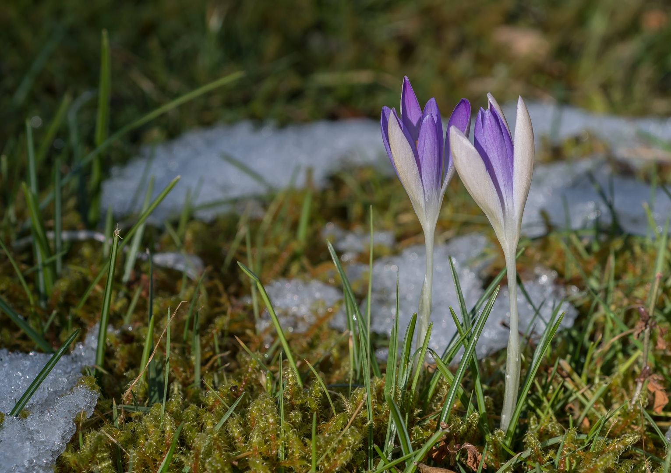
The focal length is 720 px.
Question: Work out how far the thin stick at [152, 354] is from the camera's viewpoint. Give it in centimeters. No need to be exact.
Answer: 23 cm.

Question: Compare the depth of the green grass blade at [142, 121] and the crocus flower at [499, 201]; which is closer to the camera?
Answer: The crocus flower.

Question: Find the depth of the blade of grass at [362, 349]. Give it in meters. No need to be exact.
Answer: 0.22 m.

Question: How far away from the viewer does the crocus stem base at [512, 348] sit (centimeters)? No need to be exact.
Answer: 21 cm.

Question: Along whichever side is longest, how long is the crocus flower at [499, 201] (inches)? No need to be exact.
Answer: 4 in.

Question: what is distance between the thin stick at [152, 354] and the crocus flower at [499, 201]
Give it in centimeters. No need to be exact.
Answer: 12 cm.

